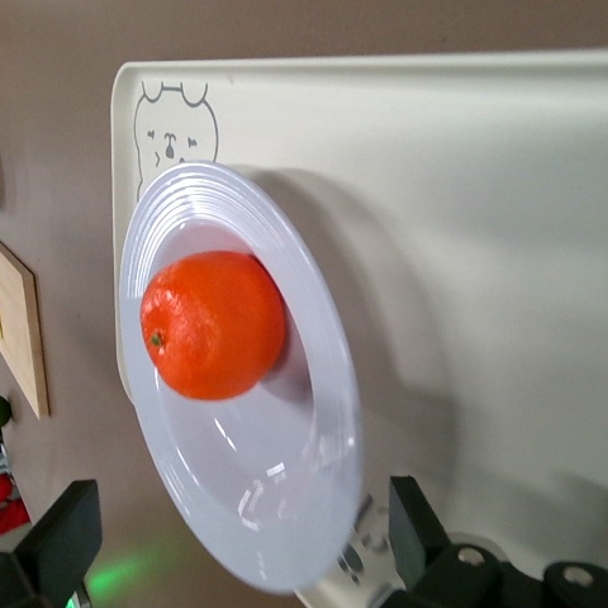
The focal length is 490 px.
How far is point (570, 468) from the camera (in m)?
0.150
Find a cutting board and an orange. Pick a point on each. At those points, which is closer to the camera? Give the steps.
Cutting board: pixel (19, 347), depth ≈ 80.4 cm
Orange: pixel (212, 309), depth ≈ 21.4 cm
Compare the depths: 21.4 < 80.4
Answer: orange
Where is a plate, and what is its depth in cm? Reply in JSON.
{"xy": [259, 468], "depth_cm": 27.9}
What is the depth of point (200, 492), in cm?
29.8
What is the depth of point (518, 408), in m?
0.161
